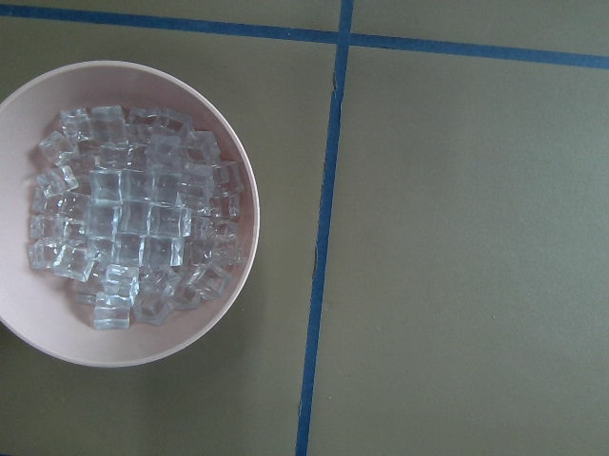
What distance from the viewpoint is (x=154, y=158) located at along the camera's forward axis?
0.332 m

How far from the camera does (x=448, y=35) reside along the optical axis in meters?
0.372

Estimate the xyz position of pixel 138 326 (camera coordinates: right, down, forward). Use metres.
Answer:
(-0.129, 0.077, 0.339)

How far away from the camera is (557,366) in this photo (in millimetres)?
382

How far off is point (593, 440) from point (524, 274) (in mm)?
160

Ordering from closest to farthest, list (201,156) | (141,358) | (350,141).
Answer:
(141,358)
(201,156)
(350,141)

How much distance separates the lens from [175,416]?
0.393 meters

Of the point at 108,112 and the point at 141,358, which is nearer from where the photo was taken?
the point at 141,358

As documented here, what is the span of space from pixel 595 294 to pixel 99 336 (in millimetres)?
408

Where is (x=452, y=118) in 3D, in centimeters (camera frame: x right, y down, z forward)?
(12.5, -9.2, 37.5)

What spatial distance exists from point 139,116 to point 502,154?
0.300 m

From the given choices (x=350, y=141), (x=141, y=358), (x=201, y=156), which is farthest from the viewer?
(x=350, y=141)

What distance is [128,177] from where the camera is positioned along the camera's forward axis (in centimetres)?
33.0

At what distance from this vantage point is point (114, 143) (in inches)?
13.17

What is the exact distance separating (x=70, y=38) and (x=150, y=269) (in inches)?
8.67

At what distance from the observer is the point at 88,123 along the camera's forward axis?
330mm

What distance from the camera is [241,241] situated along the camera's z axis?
0.318 metres

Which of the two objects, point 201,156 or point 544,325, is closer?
point 201,156

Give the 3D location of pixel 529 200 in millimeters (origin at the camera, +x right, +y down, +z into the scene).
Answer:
(192, -22, 376)

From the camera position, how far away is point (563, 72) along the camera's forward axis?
37.1cm

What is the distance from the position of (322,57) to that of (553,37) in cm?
19.5

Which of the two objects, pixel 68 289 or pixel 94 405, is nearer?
pixel 68 289

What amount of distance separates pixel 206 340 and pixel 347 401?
0.135 metres
